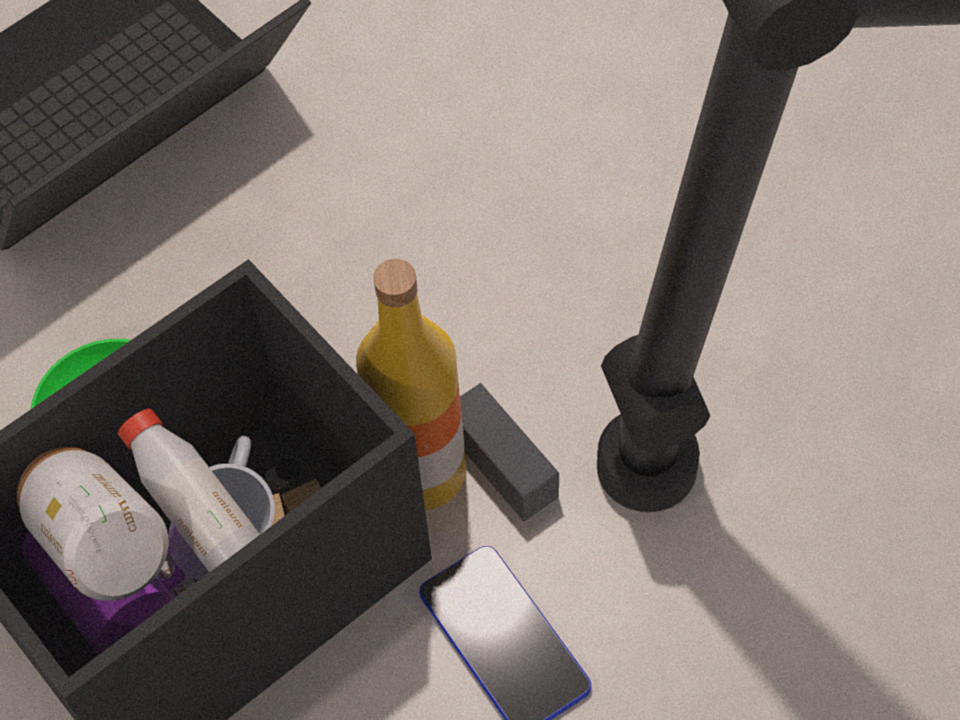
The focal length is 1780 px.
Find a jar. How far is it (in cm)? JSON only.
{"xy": [92, 523], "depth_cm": 121.1}
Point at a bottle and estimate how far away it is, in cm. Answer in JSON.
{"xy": [187, 490], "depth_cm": 127.0}
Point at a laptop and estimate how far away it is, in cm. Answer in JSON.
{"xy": [103, 82], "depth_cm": 171.0}
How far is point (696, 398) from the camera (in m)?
1.350
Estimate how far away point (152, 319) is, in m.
1.588
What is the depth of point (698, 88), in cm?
169.9
